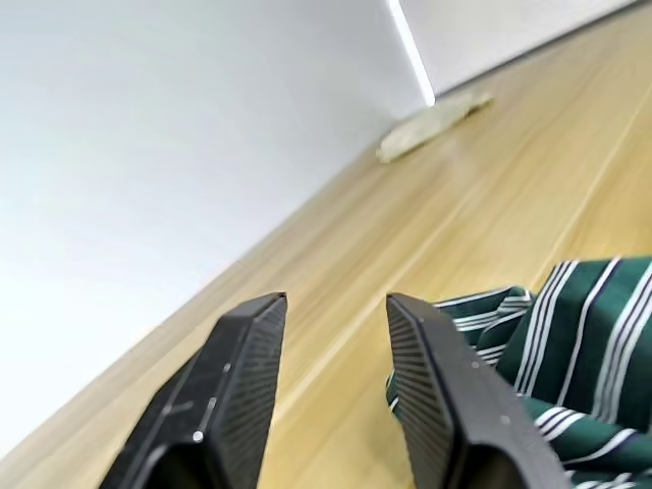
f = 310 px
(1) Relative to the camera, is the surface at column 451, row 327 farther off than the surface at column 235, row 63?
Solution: No
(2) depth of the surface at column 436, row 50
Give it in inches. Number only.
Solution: 30.6
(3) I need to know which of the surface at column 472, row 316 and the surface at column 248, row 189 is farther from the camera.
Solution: surface at column 248, row 189
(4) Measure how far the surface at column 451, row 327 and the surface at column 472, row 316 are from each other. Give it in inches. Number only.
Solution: 6.7
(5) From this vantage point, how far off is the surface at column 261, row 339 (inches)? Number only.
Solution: 3.0
